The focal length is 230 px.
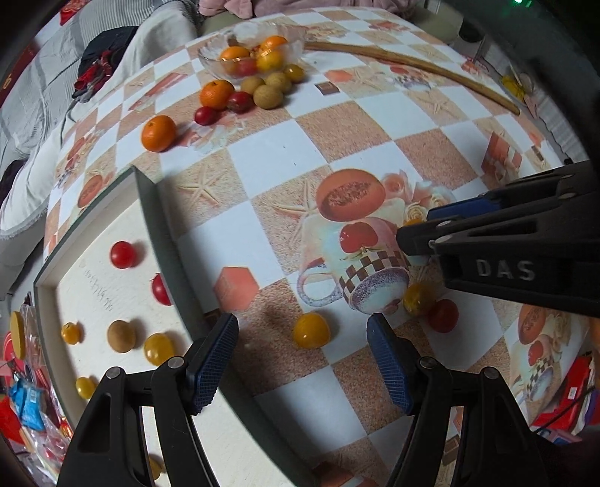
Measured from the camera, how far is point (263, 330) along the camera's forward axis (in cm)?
14.0

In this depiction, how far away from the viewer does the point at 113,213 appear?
6.38 inches

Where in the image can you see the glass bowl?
(210,58)

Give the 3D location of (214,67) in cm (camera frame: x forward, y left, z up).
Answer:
(16.7, 9.1, 19.6)

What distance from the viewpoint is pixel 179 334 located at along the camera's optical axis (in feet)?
0.453

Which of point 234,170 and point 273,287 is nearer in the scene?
point 273,287

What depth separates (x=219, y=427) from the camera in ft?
0.394

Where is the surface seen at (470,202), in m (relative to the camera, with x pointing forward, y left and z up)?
(0.110, -0.101, 0.032)

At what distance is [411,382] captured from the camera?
0.065 meters

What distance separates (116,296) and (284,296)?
0.478ft

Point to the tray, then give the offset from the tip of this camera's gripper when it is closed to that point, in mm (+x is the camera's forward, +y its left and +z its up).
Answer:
[144,209], offset (2, 110, 67)

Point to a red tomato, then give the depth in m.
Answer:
(443, 315), 0.120 m

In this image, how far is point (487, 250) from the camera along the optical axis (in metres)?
0.050

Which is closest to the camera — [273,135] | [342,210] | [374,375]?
[374,375]

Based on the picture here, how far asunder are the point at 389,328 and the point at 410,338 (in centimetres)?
5.4

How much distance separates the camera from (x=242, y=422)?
0.094 meters

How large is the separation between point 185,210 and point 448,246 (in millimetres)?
177

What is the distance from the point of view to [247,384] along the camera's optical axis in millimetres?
132

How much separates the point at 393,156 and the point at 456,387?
6.68 inches

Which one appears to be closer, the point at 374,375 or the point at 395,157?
the point at 374,375
